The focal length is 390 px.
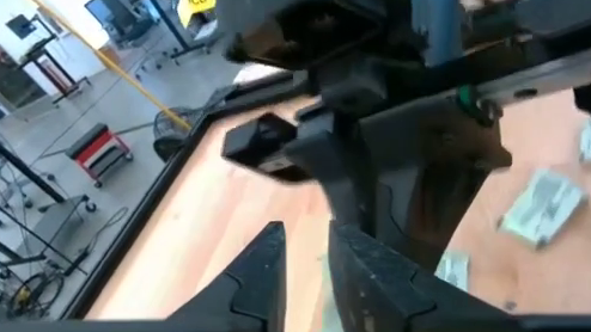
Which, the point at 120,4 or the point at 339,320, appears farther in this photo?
the point at 120,4

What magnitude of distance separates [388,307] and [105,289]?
487 millimetres

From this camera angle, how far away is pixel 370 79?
14.4cm

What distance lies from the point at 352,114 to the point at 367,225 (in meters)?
0.044

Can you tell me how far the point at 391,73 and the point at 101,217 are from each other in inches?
116.66

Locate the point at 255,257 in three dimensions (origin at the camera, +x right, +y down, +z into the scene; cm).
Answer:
(-0.9, 1.9, 8.1)

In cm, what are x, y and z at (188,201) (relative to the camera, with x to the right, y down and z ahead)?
(-14.9, 4.9, 52.9)

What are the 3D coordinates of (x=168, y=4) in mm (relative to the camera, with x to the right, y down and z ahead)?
(-1591, -2020, 4701)

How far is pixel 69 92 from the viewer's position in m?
5.289

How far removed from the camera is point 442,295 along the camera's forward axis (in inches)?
2.59

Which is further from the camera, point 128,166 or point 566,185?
point 128,166

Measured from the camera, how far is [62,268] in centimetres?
236.7

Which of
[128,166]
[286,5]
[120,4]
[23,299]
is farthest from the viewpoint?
[120,4]

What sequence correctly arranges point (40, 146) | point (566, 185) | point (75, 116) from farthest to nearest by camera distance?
1. point (75, 116)
2. point (40, 146)
3. point (566, 185)

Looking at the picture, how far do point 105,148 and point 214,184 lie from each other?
10.199 ft

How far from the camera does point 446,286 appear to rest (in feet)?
0.228

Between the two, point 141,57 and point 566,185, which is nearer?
point 566,185

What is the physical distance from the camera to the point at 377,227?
146 mm

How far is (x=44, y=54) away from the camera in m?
4.975

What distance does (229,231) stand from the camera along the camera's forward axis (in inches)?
17.23

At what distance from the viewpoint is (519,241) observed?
0.278 meters

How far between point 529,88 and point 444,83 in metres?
0.025

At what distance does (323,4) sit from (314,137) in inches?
2.06
